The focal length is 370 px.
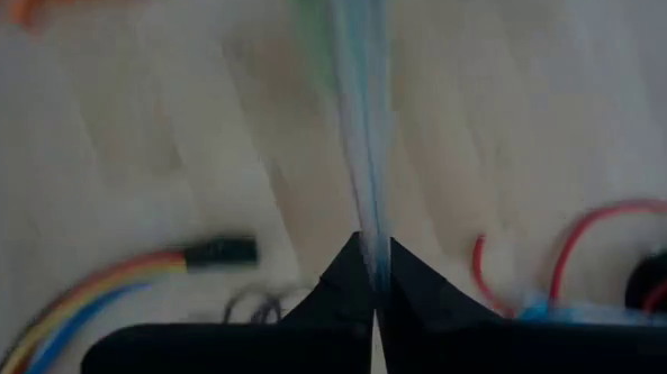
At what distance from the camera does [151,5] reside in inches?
8.21

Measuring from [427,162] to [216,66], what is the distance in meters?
0.14

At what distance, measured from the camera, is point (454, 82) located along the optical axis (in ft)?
0.76

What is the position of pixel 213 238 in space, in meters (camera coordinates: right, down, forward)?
(-0.070, 0.030, 0.211)

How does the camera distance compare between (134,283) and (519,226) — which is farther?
(519,226)

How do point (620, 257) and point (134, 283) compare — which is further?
point (620, 257)

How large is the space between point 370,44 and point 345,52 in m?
0.02

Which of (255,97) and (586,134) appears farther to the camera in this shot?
(586,134)

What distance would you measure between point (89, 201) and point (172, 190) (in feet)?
0.15

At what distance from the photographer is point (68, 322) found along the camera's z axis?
0.638 feet

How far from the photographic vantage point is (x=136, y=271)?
19.5cm

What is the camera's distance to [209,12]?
0.21 metres

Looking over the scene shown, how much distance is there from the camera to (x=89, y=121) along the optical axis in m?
0.20

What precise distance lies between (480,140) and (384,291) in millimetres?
180

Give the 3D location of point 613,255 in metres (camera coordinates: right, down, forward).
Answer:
(0.189, 0.046, 0.244)

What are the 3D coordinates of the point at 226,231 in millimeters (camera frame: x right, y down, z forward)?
(-62, 26, 213)

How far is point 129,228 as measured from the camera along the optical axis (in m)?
0.21

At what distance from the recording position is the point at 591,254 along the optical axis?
0.24 m

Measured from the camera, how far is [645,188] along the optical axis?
0.811ft

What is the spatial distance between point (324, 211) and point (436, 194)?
0.234 feet

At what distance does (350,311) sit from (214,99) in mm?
182
